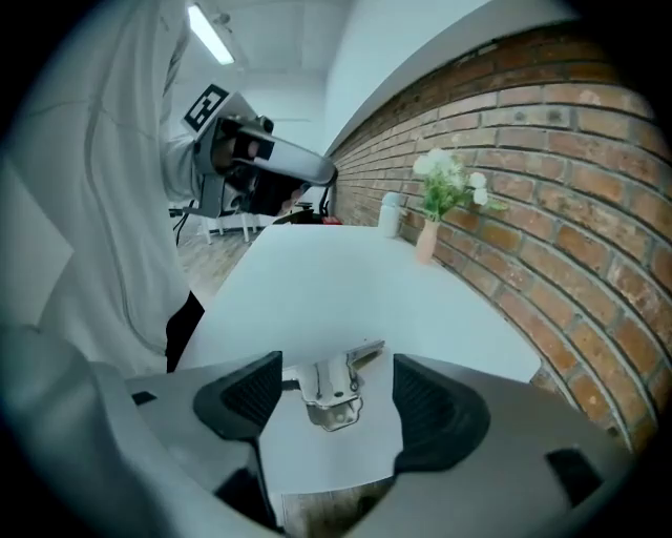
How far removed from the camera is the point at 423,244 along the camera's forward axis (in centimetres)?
43.0

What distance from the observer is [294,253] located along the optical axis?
44.0 centimetres

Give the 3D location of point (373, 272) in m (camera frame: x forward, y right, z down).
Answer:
(0.379, 0.093, -0.005)

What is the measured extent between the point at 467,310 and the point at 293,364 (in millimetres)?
348

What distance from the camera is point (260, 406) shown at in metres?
0.061

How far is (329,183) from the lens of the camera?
0.468 ft

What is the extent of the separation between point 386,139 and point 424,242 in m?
0.686

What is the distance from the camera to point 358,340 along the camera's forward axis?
8.37 inches

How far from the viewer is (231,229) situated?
2.687 meters

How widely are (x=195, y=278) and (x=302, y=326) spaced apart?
1957mm

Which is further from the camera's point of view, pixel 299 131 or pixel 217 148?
pixel 299 131

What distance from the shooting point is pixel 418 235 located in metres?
0.558

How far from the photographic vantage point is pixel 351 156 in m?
1.287

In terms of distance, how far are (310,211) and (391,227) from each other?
125.4 centimetres

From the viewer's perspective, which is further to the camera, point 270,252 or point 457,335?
point 270,252

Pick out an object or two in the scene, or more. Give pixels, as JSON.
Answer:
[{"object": "red brick wall", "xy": [588, 157]}, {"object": "shiny metal clip", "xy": [331, 398]}]

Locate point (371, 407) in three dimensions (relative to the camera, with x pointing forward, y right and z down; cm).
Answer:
(13.7, 3.8, 14.1)

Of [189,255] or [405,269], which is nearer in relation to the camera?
[405,269]
